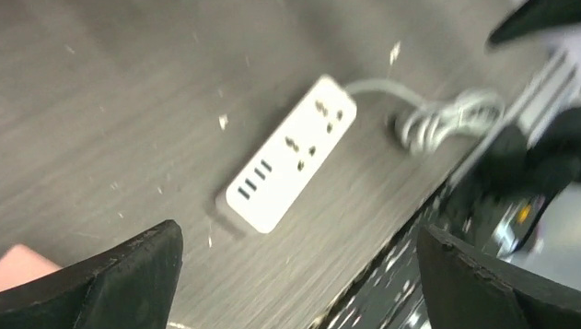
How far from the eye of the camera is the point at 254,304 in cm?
33.2

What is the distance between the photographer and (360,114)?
16.82 inches

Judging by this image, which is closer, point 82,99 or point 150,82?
point 82,99

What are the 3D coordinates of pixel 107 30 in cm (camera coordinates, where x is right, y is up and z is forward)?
(-15.0, 11.0, 33.6)

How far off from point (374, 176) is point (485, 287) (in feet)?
1.088

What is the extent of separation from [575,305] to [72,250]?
1.003 ft

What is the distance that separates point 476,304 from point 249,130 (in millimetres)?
295

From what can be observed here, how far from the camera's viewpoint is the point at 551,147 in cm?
38.0

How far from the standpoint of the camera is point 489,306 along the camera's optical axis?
8.6cm

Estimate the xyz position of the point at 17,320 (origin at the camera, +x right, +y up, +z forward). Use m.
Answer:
(-0.043, -0.024, 0.062)

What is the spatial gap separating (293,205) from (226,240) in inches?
2.77

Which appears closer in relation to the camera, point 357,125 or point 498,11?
point 357,125

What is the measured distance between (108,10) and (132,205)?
165mm

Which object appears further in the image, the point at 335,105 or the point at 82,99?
the point at 335,105

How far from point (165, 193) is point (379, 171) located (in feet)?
0.718

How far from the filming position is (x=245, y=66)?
15.07 inches

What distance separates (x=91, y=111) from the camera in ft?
1.037

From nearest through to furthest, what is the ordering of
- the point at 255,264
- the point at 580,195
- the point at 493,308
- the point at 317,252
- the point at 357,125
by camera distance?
the point at 493,308 → the point at 255,264 → the point at 317,252 → the point at 357,125 → the point at 580,195

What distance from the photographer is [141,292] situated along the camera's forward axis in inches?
4.27

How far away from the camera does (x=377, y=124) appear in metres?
0.434

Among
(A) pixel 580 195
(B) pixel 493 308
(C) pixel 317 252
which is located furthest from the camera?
(A) pixel 580 195

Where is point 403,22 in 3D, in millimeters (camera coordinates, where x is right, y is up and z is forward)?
(139, 174, 490)

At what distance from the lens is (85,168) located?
0.305m
